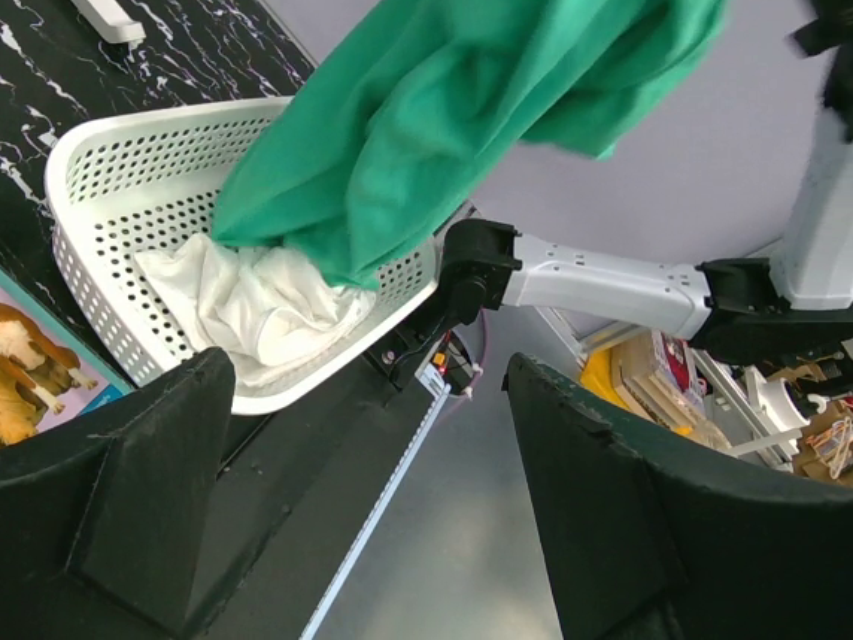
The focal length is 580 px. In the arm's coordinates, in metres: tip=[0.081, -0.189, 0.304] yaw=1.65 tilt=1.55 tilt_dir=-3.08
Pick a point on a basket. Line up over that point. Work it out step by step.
Basket: pixel (131, 181)
Spot straight below the gripper: (48, 572)
Offset right in the image ≈ -0.038 m (measured in the arm's xy plane; from this camera angle, the point appears right of the landing spot)
Offset up in the image ≈ 0.286 m
Image right, in the arm's axes = (cos(yaw), sin(yaw)) = (cos(1.65), sin(1.65)) = (-0.079, 0.997)
Image up, in the arm's axes = (-sin(yaw), cos(yaw)) = (-0.997, -0.079)
Move = offset right × image right + offset up × image up = -0.038 × (-0.079, 0.997) + 0.286 × (-0.997, -0.079) = (-0.282, -0.060) m
Goal = tip + move = (0.081, -0.189) + (-0.282, -0.060) = (-0.201, -0.249) m
Length of the move = √((-0.282)² + (-0.060)²) = 0.288 m
Lined up before moving (within 0.02 m)? 0.288 ≥ 0.02, so no
